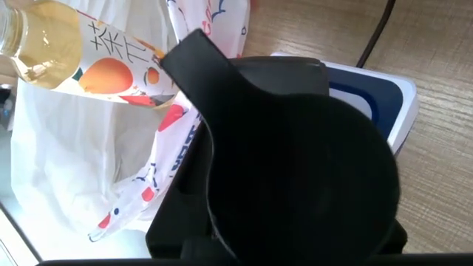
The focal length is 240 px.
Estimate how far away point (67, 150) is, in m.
0.288
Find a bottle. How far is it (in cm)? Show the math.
Location: (75, 56)
Edges: (78, 95), (94, 19)
Span in pixels = sqrt((94 - 78)^2 + (95 - 19)^2) = 78 px
Physical span ≈ 6.6 cm
Distance from the camera = focal length * physical span / span in pixels = 240 * 6.6 / 78 = 20.3 cm
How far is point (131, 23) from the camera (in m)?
0.290
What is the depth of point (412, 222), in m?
0.171
